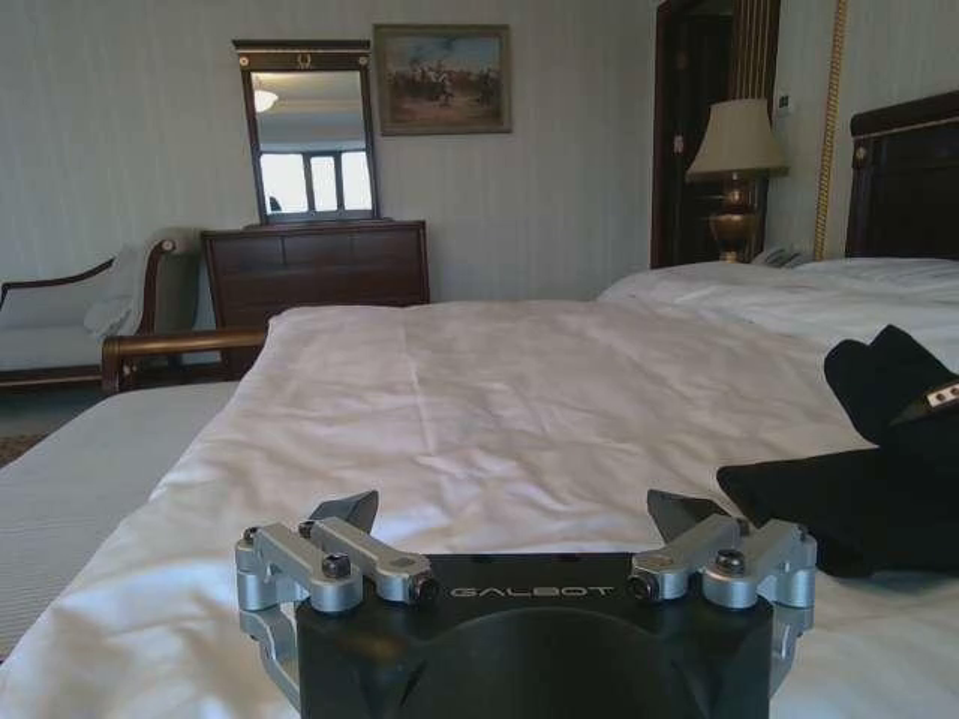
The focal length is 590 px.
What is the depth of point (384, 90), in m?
3.447
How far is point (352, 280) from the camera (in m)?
3.197
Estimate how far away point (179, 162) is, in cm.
331.2
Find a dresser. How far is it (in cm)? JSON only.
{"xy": [267, 270], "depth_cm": 309.6}
